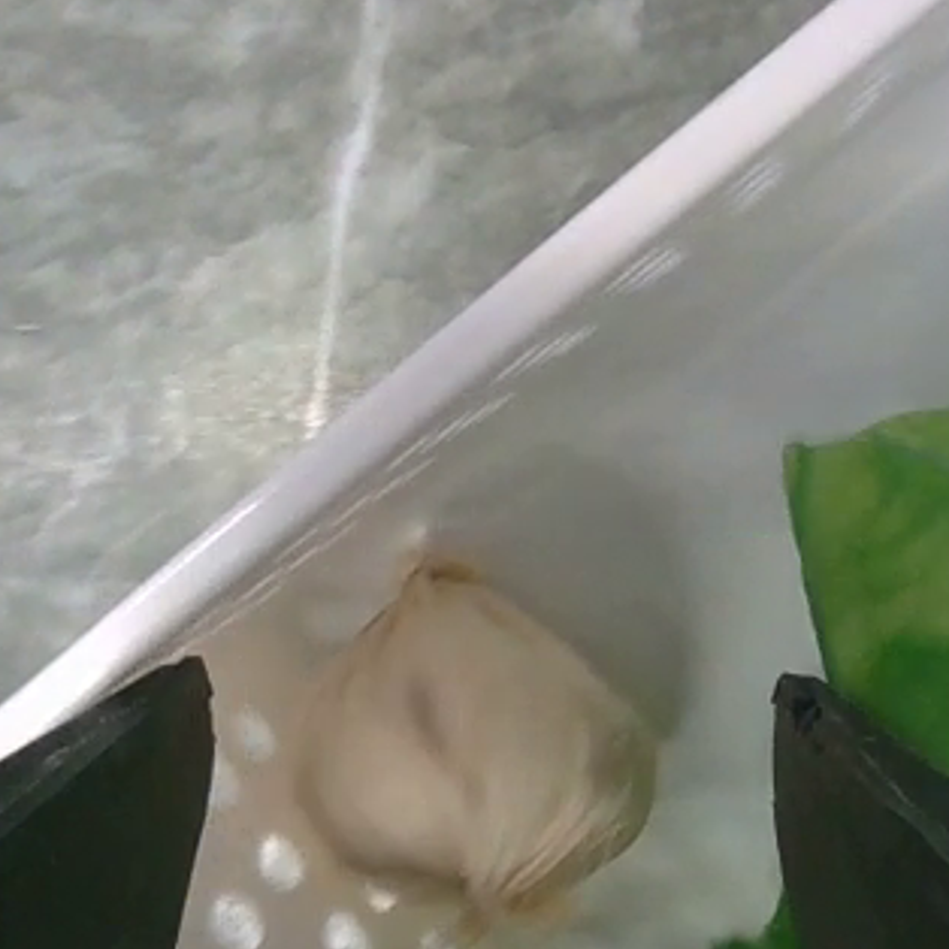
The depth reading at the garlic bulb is 17.1 centimeters.
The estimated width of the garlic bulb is 4.6 centimeters.
